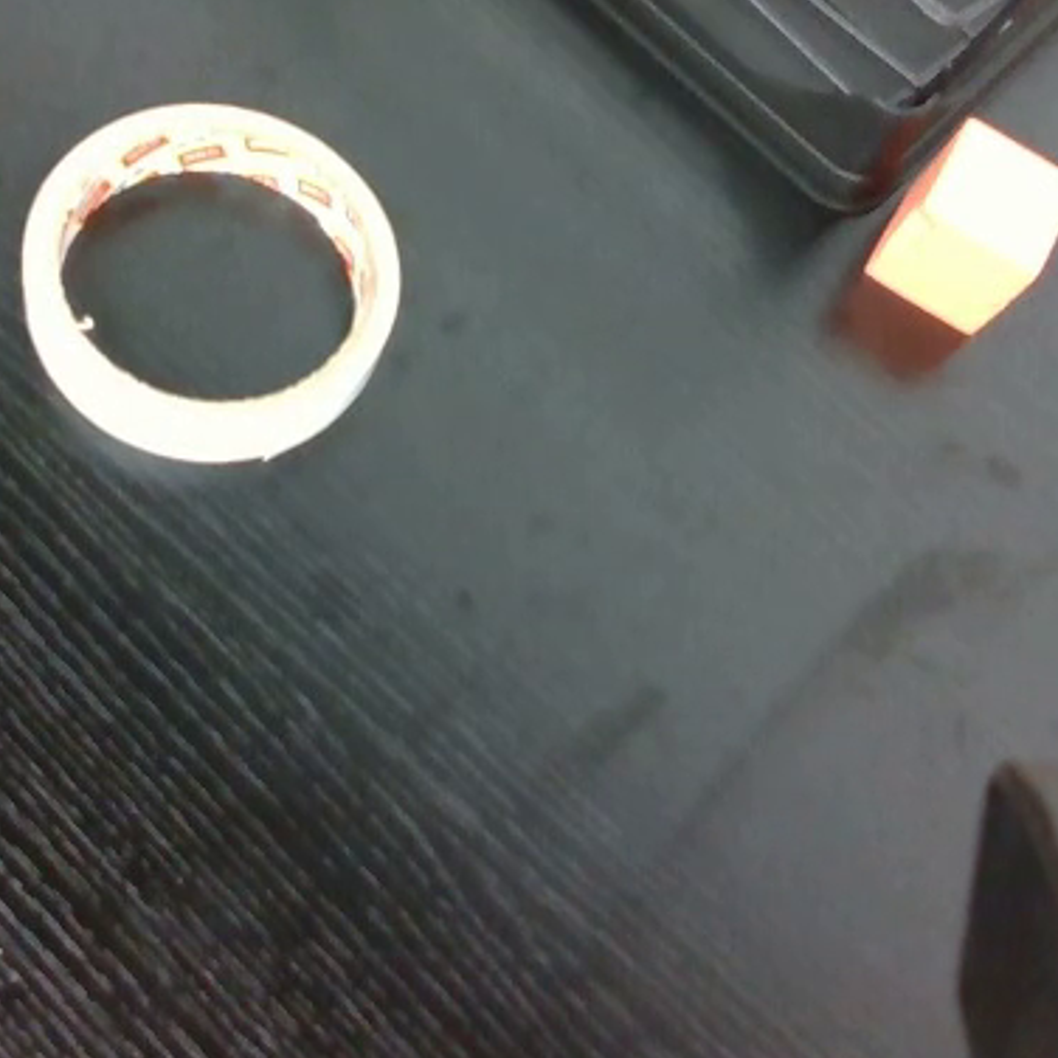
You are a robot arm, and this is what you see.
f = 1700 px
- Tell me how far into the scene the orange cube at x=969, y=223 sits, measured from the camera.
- About 45.6 centimeters
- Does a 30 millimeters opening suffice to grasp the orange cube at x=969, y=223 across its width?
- No
